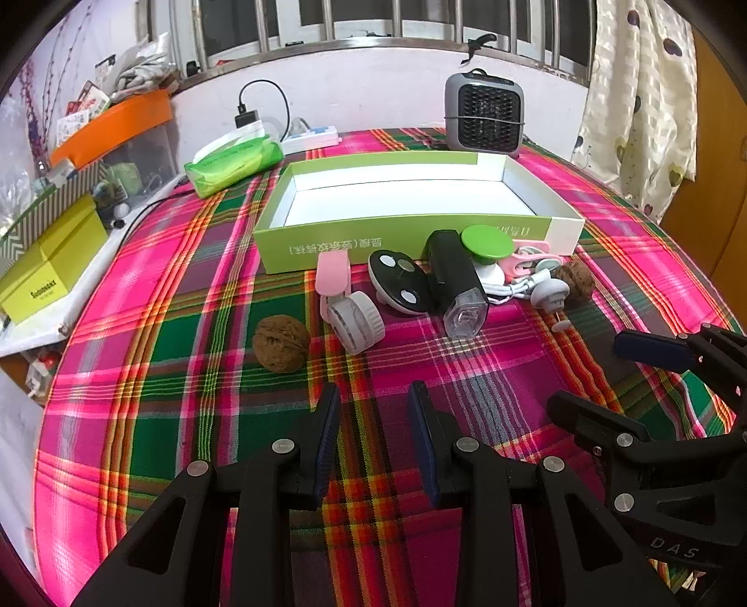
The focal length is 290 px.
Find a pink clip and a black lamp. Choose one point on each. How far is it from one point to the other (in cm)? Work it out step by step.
Pink clip: pixel (332, 276), depth ≈ 15.2 cm
Black lamp: pixel (454, 285), depth ≈ 13.8 cm
Gap in the image plane ≈ 6.3 cm
Depth gap = 15.2 - 13.8 = 1.4 cm
Distance = √(gap in the image plane² + depth gap²) = √(6.3² + 1.4²) = 6.5 cm
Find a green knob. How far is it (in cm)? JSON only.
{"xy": [487, 242], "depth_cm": 15.6}
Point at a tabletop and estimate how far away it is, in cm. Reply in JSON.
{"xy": [186, 373], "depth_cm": 14.1}
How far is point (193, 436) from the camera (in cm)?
11.5
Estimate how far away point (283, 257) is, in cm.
17.5
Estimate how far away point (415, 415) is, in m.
0.098
